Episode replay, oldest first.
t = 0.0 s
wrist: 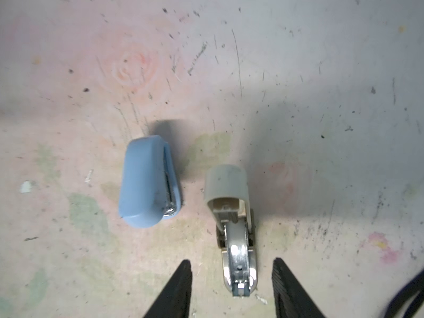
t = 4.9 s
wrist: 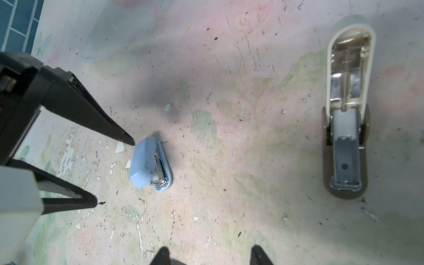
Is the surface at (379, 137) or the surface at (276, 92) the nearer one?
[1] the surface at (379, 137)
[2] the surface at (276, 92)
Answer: 1
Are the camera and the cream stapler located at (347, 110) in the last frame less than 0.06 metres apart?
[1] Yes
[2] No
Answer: 2
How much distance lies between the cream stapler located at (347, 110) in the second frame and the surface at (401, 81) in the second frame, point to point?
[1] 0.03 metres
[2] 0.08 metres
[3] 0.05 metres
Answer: 3
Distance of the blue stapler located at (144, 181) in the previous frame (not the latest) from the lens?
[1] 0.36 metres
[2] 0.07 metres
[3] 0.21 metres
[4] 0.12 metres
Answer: 4
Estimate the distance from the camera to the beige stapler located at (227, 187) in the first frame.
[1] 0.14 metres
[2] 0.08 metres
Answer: 2
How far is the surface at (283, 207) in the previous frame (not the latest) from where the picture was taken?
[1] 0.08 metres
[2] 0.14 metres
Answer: 2
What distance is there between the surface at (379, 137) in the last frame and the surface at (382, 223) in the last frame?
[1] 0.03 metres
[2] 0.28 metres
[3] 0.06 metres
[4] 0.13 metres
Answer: 3
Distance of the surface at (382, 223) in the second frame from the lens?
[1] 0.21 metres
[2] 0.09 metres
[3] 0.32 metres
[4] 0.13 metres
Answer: 4
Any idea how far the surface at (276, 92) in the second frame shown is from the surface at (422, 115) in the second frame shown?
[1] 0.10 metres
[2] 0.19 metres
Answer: 1
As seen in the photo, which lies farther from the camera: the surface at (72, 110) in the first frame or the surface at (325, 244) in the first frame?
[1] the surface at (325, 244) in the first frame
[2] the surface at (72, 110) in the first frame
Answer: 2
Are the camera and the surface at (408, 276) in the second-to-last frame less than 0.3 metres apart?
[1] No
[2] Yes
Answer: 2
